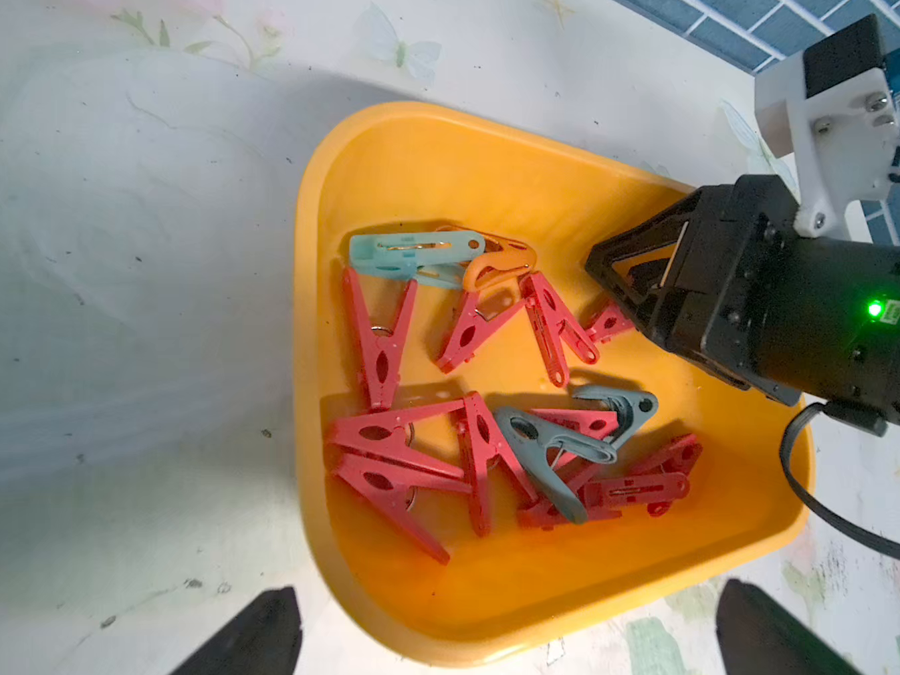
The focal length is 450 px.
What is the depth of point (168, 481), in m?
0.147
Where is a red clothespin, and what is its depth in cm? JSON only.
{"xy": [381, 347], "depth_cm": 18.2}
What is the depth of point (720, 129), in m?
0.406
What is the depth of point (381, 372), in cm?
18.3
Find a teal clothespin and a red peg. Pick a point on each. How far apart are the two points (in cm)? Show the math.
Teal clothespin: pixel (408, 255), depth ~ 19.4 cm
Red peg: pixel (475, 328), depth ~ 21.0 cm
Offset in the image plane ~ 4.0 cm
Depth offset = 21.0 - 19.4 = 1.6 cm
Distance = sqrt(offset in the image plane**2 + depth offset**2) = sqrt(4.0**2 + 1.6**2) = 4.3 cm
